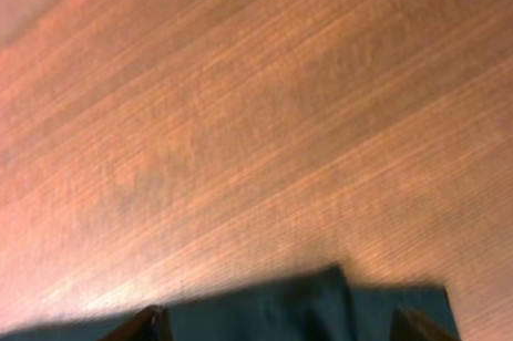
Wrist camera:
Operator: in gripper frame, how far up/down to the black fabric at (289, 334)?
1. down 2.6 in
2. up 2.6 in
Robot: 1
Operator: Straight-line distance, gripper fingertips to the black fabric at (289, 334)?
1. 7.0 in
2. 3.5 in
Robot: 2
